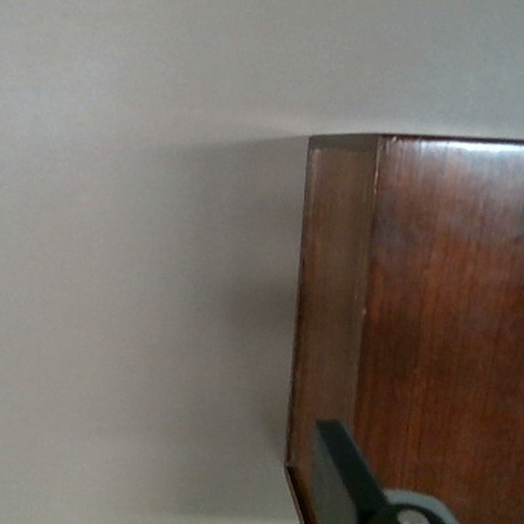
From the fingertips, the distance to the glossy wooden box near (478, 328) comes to 30 centimetres.
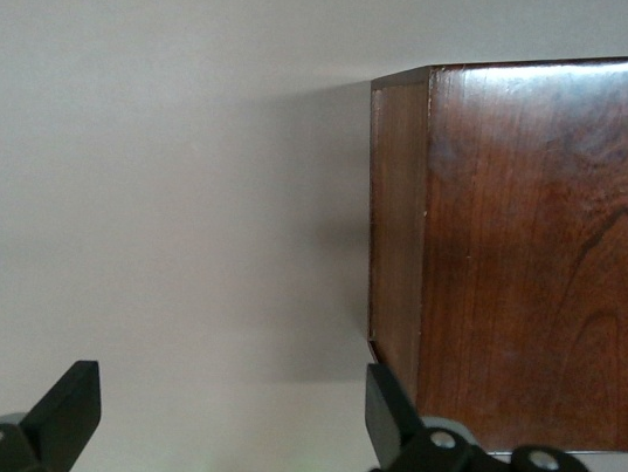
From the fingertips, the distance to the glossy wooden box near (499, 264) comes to 29 centimetres.
